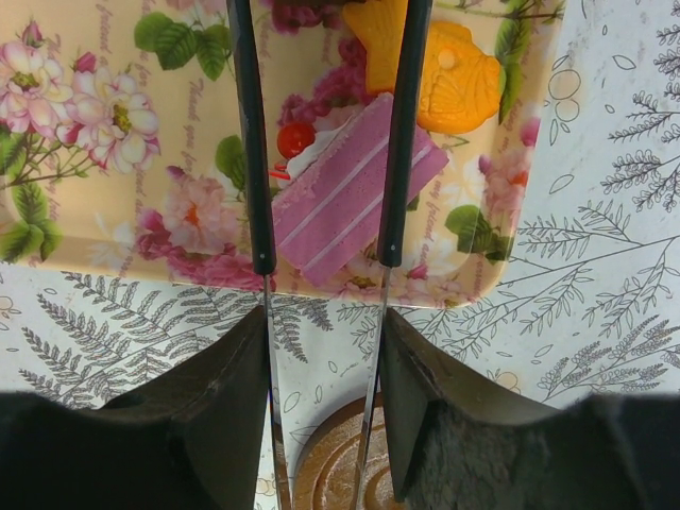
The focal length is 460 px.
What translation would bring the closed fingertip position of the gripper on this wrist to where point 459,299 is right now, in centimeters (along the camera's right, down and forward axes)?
(5.3, -0.2, 3.6)

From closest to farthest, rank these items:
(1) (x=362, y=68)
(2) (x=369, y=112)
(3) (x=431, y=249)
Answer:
(2) (x=369, y=112) < (1) (x=362, y=68) < (3) (x=431, y=249)

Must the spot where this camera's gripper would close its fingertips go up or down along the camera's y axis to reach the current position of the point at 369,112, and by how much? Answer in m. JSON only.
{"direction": "up", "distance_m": 0.067}

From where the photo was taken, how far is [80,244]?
0.18 m

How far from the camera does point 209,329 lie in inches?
7.93

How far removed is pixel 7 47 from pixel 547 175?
0.708ft

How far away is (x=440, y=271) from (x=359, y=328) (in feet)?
0.14

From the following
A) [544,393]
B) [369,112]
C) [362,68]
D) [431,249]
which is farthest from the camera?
[544,393]

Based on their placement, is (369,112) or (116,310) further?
(116,310)

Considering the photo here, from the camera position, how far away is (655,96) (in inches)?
7.31

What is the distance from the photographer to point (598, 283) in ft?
0.67

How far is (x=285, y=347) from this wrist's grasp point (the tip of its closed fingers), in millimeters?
63

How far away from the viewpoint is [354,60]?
172mm

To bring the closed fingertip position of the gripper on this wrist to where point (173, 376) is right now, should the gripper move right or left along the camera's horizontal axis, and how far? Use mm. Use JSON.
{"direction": "left", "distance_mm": 27}

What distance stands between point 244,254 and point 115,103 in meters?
0.08

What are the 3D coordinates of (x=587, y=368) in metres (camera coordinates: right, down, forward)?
(0.115, 0.053, 0.215)

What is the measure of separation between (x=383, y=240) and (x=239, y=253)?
80 millimetres

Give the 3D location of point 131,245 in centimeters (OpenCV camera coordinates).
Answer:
(-8.6, -0.4, 18.7)

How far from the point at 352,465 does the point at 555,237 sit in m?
0.14

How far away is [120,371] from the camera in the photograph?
205mm

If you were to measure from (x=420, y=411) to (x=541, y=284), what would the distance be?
148mm

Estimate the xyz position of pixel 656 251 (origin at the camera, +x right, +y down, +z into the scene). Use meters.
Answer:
(0.137, -0.002, 0.202)

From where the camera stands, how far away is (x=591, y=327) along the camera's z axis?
21.0cm

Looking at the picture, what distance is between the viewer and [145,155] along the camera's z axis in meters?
0.18

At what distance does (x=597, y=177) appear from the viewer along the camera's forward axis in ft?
0.63

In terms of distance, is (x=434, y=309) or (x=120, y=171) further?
(x=434, y=309)
